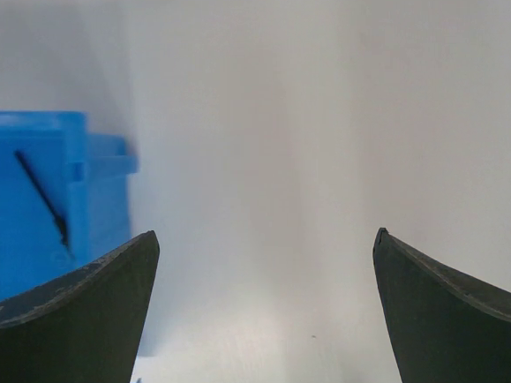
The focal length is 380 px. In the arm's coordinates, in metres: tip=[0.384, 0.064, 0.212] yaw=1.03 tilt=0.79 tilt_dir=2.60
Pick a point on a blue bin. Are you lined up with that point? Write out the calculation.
Blue bin: at (9, 189)
Where the gripper would land if it went straight down: (265, 195)
Gap right in the image ≈ -0.232 m
Gap up in the image ≈ 0.006 m
Image right, in the arm's axes = (cos(yaw), sin(yaw)) = (cos(1.03), sin(1.03)) = (0.515, 0.857)
Image up, in the arm's axes = (-sin(yaw), cos(yaw)) = (-0.857, 0.515)
Move = gap right · image right + gap up · image up = -0.232 · (0.515, 0.857) + 0.006 · (-0.857, 0.515) = (-0.125, -0.196) m
Target = tip + move = (0.384, 0.064) + (-0.125, -0.196) = (0.259, -0.132) m
Distance to move = √((-0.125)² + (-0.196)²) = 0.232 m
Lined up (within 0.02 m)? 0.232 ≥ 0.02, so no
